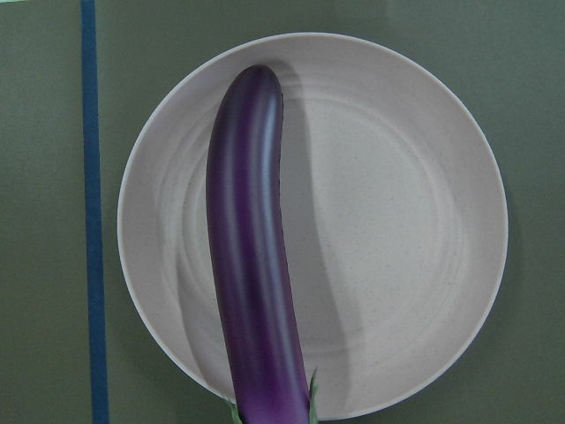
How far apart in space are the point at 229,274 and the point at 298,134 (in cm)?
10.9

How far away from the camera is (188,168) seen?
0.860 feet

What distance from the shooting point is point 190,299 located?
25.2 cm

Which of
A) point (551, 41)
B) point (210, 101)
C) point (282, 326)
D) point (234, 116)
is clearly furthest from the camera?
point (551, 41)

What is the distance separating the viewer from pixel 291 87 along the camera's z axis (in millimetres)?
275

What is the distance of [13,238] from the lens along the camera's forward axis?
0.263 metres

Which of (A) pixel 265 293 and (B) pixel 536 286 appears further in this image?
(B) pixel 536 286

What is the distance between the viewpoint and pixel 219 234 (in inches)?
8.81

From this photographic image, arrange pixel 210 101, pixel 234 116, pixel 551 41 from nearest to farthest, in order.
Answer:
pixel 234 116 < pixel 210 101 < pixel 551 41

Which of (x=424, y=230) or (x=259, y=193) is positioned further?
(x=424, y=230)

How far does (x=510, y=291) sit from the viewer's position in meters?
0.266

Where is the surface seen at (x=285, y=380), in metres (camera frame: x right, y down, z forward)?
(0.001, 0.084, 0.208)

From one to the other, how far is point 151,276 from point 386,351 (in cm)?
14.9

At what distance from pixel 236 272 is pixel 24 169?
0.546ft

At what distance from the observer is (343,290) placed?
26.0cm

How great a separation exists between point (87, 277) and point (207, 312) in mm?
80

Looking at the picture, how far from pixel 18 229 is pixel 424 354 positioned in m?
0.265

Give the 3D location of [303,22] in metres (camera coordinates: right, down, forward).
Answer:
(0.014, -0.136, 0.291)

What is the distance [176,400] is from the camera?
25.1cm

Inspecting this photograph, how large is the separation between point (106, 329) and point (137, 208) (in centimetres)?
8.0

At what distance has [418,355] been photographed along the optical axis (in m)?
0.245

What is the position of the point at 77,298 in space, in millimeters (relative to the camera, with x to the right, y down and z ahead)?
(-130, 53, 259)
